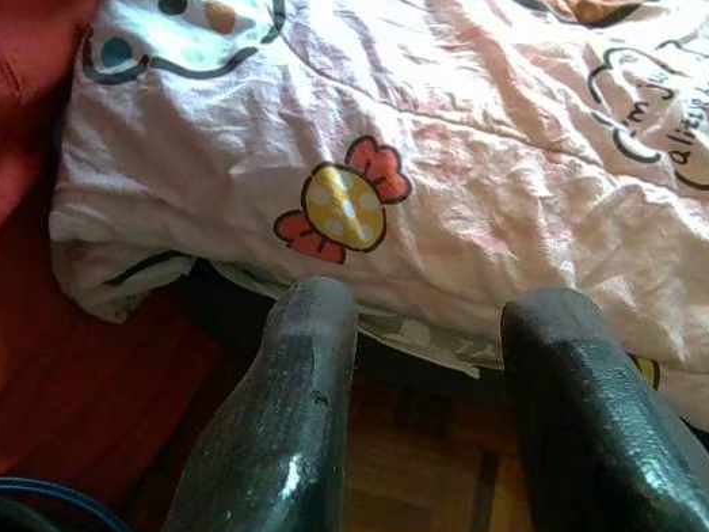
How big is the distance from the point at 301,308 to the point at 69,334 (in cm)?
54.9

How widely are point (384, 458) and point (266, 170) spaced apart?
1.729ft

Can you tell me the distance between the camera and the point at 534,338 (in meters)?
0.08

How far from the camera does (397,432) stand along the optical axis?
82.0 cm

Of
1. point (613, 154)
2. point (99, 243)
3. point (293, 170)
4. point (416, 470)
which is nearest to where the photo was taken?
point (613, 154)

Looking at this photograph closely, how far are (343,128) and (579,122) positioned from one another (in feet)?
0.59

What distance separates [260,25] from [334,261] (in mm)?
216

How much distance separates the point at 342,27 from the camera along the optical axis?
487 mm

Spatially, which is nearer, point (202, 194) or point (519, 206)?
point (519, 206)

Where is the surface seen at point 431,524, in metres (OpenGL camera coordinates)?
(0.110, -0.370, -0.764)

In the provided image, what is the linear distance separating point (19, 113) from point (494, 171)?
1.127 ft

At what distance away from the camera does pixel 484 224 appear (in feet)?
1.33

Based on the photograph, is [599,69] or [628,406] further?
[599,69]

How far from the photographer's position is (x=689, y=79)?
0.41 meters

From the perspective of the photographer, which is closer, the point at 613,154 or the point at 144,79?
the point at 613,154

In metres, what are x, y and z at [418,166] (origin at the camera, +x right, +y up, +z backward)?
(0.050, 0.078, -0.429)

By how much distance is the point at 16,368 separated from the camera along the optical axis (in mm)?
507

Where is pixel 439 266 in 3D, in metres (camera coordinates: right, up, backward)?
(0.065, -0.001, -0.412)

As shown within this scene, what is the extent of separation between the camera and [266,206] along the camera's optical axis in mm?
454

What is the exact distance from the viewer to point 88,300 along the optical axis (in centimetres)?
55.5

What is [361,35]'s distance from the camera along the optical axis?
1.585ft

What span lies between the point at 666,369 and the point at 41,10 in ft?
1.76

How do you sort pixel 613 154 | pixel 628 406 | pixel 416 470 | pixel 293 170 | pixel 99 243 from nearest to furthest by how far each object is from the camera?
pixel 628 406, pixel 613 154, pixel 293 170, pixel 99 243, pixel 416 470
